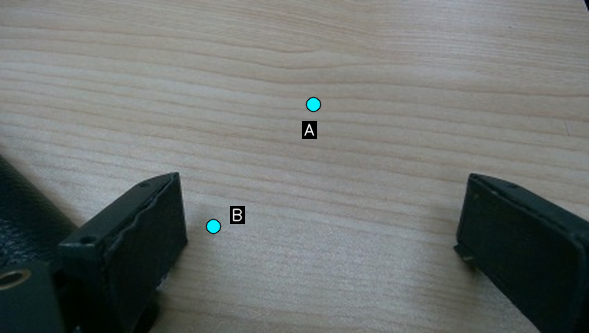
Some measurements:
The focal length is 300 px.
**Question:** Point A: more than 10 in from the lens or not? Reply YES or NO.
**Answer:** NO

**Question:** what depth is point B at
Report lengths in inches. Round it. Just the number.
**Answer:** 4

